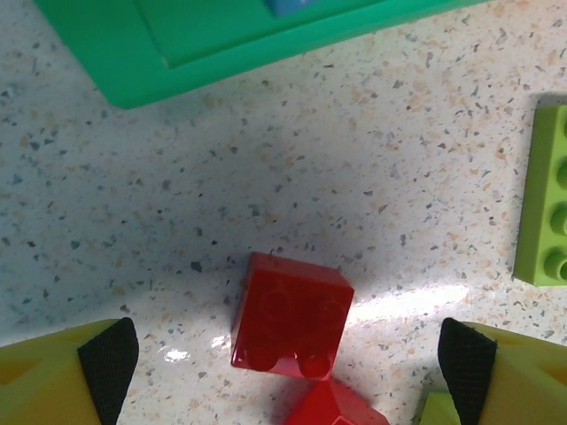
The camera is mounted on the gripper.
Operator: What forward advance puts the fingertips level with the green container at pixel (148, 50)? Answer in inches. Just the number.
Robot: 0.3
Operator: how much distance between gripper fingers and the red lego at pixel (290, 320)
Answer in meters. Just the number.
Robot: 0.008
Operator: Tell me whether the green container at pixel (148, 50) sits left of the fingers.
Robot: yes
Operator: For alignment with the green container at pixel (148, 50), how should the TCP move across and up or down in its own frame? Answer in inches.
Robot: 1.1 to the left; 2.8 up
